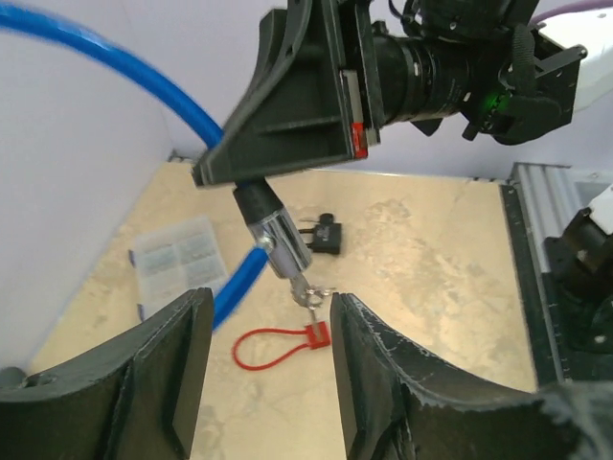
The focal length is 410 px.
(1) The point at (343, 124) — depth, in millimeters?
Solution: About 233 mm
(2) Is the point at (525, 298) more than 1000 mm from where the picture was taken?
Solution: No
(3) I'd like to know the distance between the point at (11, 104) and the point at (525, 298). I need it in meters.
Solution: About 0.772 m
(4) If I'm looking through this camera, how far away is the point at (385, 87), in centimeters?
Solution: About 25.6 cm
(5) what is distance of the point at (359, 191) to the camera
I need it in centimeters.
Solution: About 80.8 cm
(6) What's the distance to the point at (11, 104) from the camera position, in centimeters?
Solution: About 53.2 cm
